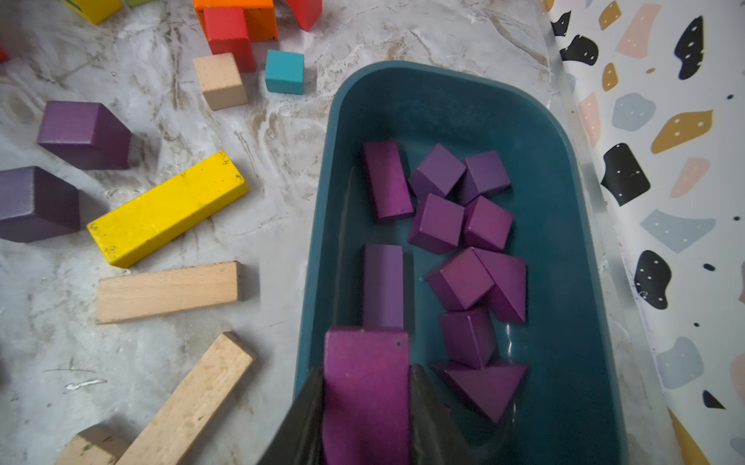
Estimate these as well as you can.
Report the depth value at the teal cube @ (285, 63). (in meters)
Around 0.215 m.
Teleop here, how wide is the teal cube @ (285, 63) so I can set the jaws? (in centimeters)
About 2.9 cm.
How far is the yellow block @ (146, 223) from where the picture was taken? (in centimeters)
Roughly 16.3 cm.
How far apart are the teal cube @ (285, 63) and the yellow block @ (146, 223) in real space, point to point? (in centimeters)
I'd say 15.2 cm.
